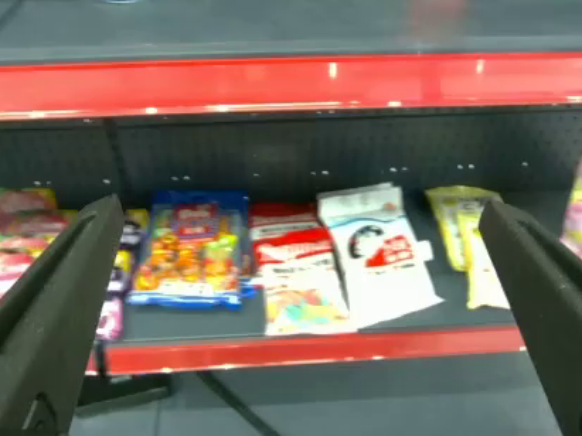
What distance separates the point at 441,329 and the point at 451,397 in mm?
416

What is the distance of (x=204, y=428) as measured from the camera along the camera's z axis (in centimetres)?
92.4

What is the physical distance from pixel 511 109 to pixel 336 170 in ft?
0.973

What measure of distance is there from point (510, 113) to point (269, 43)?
55.5 cm

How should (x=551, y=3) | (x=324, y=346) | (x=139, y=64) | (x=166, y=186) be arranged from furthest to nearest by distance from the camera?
(x=166, y=186) > (x=324, y=346) > (x=551, y=3) > (x=139, y=64)

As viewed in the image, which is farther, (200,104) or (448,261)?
(448,261)

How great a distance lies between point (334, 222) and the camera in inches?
28.97

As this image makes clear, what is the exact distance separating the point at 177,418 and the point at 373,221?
0.577 meters

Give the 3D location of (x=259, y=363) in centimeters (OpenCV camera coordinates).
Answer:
(-4.4, 20.7, 65.1)

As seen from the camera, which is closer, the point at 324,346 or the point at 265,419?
the point at 324,346

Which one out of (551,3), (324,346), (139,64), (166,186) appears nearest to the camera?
(139,64)

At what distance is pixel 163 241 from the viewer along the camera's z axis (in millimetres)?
718

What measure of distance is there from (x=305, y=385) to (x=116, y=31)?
0.817 meters

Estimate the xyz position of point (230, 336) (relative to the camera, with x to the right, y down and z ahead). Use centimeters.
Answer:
(-8.5, 16.5, 63.9)

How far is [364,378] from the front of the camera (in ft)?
3.318

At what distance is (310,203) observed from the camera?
83.7 cm

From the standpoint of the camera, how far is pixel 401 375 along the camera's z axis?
102.1 cm

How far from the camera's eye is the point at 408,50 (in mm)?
369

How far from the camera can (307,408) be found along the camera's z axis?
0.962 metres

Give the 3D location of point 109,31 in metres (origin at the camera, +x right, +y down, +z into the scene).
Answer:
(-0.152, -0.156, 0.387)

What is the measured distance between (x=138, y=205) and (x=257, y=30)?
0.511 metres

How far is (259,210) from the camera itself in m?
0.817

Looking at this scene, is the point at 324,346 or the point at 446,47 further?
the point at 324,346
